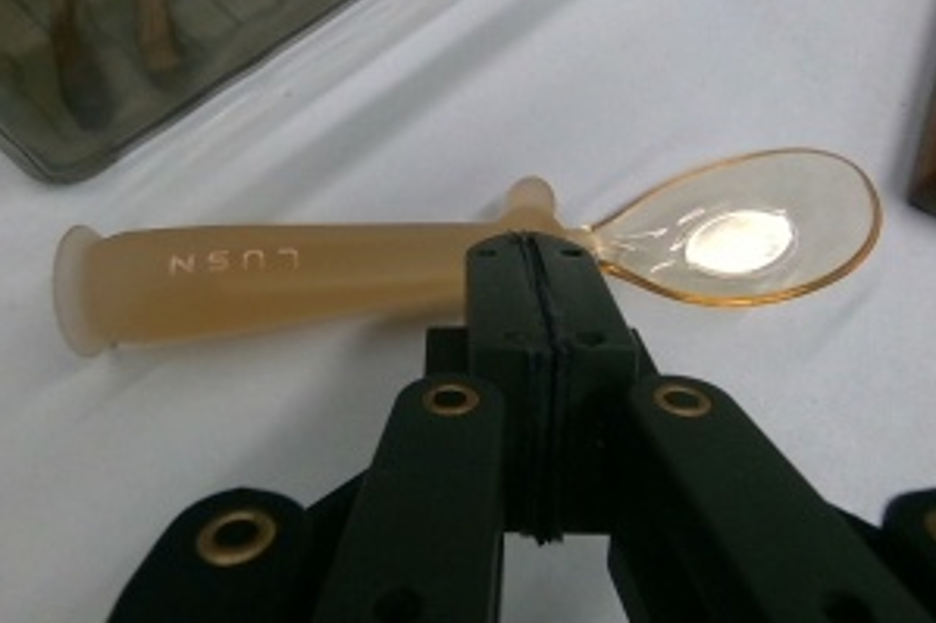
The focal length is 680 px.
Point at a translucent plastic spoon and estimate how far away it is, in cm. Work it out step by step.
Location: (746, 233)
Edges: (58, 304), (877, 215)
Apparent span = √((877 - 58)² + (304 - 215)²) = 824 px
Actual span ≈ 14.1 cm
Depth = focal length · actual span / apparent span = 680 · 14.1 / 824 = 11.6 cm
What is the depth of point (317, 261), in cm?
10.9
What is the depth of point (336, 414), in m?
0.109
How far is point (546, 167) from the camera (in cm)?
13.0
